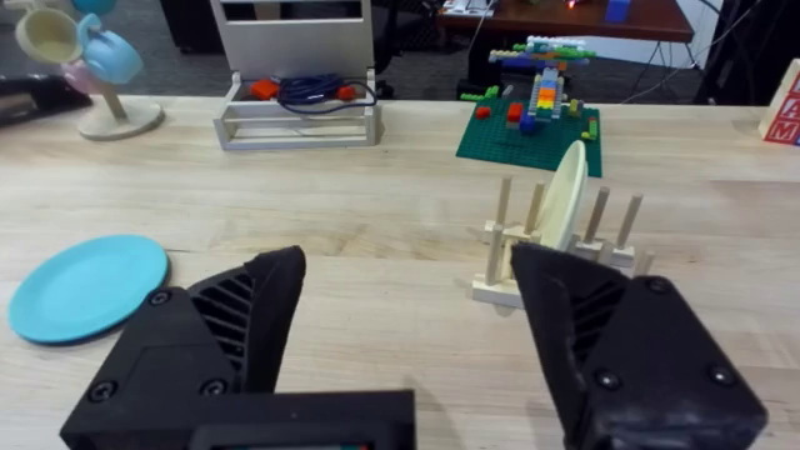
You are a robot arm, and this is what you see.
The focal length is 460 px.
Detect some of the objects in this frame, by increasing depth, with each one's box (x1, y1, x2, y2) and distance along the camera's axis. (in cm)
blue plate: [9, 235, 168, 344], 37.7 cm
brown desk: [0, 98, 800, 450], 42.9 cm
cream mug: [15, 4, 82, 64], 49.7 cm
blue mug: [78, 14, 144, 85], 51.6 cm
dark blue cable: [276, 74, 378, 115], 54.9 cm
green lego baseplate: [456, 99, 602, 178], 55.4 cm
colorful lego model: [581, 116, 599, 141], 55.4 cm
white wooden crate: [211, 0, 378, 150], 56.6 cm
colorful lego model: [489, 36, 596, 122], 57.1 cm

